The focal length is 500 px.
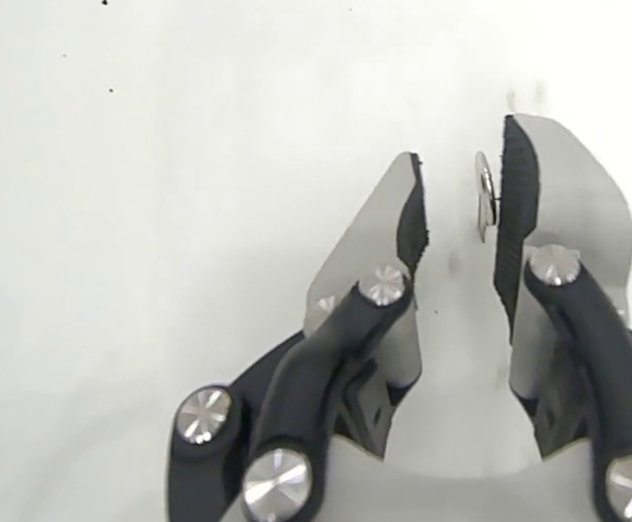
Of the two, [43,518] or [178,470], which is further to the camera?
[43,518]

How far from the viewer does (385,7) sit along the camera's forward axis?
0.488ft

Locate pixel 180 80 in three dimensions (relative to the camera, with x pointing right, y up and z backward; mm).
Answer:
(-42, 57, -161)

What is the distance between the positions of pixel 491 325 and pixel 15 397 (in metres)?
0.136

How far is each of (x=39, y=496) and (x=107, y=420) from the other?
0.090 feet

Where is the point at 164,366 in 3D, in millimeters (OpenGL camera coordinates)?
(-40, -28, -158)

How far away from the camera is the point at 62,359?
6.45 inches

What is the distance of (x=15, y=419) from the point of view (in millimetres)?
166

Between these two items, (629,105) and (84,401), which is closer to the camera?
(629,105)

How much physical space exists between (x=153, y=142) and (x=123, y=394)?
0.237ft

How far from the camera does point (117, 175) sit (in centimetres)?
16.3

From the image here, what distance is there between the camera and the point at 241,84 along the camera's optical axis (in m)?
0.157

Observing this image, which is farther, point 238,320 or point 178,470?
point 238,320

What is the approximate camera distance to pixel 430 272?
0.144 metres

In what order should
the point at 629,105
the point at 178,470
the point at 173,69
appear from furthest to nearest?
the point at 173,69
the point at 629,105
the point at 178,470

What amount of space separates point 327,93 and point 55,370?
0.366ft

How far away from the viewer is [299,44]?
6.05 inches

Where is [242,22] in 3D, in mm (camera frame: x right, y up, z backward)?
(-24, 77, -158)

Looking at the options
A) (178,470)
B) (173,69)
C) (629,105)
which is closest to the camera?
(178,470)

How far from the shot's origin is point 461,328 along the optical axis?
14.2 centimetres

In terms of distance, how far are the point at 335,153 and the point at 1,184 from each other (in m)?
0.103

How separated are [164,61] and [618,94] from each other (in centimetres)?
14.8

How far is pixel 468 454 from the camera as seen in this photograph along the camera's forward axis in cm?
14.2
